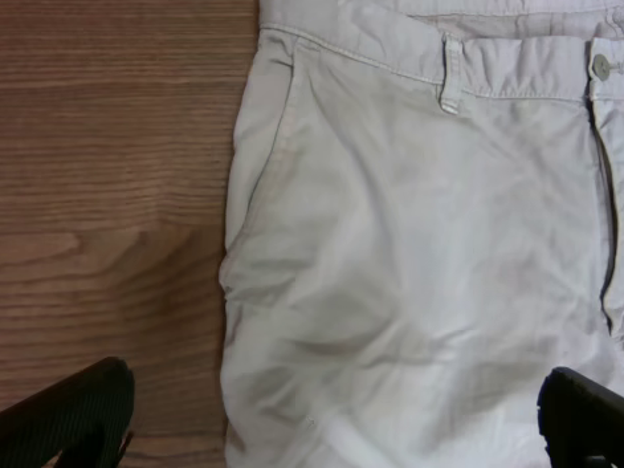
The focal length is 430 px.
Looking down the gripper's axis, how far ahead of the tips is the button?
24.4 cm
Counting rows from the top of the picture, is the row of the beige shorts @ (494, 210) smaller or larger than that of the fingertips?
smaller
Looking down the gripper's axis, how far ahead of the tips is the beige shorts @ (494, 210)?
19.0 cm
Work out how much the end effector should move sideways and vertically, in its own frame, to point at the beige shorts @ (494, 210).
right by 10.2 cm / down by 4.0 cm
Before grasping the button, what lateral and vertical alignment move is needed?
right by 18.1 cm / up by 4.3 cm
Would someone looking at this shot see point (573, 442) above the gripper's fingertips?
no
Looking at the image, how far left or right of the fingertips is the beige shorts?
right by 10.2 cm
